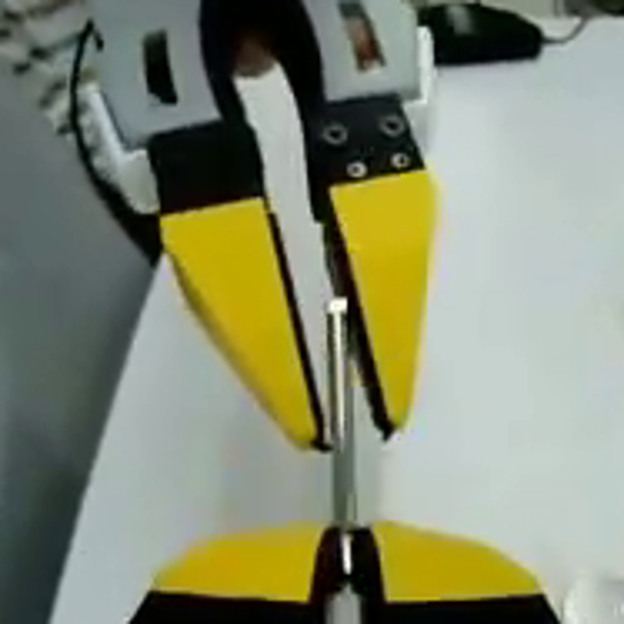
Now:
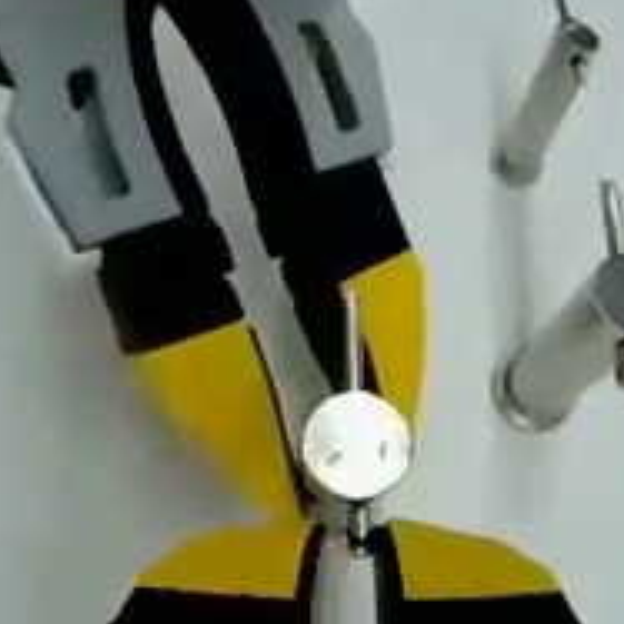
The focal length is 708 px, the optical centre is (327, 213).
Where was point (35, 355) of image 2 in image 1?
hidden
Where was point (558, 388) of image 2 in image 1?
out of view
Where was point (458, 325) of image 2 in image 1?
out of view
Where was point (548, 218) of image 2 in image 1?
out of view
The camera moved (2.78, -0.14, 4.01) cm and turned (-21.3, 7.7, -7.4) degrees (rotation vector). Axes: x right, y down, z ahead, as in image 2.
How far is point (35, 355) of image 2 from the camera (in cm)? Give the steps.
Same point in image 1: hidden, so can't triangulate
Depth by eye ~ 18.6 cm
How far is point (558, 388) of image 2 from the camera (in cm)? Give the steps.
Same point in image 1: out of view, so can't triangulate
Depth by eye ~ 16.7 cm
